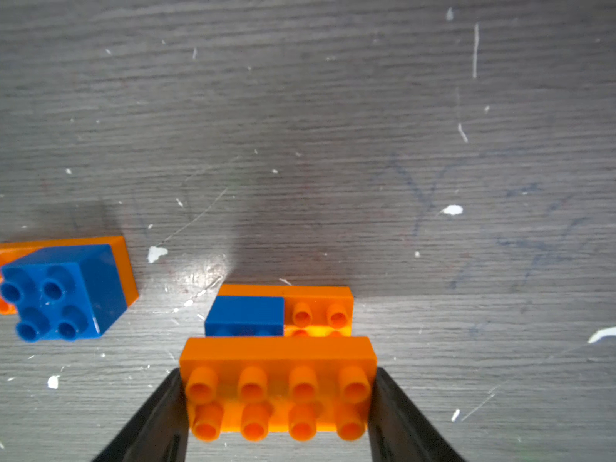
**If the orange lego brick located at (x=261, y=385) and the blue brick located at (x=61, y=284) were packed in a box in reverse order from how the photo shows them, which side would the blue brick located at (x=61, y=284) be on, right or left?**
right

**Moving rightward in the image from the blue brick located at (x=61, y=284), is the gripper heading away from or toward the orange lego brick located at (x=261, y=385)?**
toward

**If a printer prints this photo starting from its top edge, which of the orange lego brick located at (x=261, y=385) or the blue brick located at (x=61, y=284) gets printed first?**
the blue brick

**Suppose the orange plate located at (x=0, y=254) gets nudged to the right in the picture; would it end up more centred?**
yes

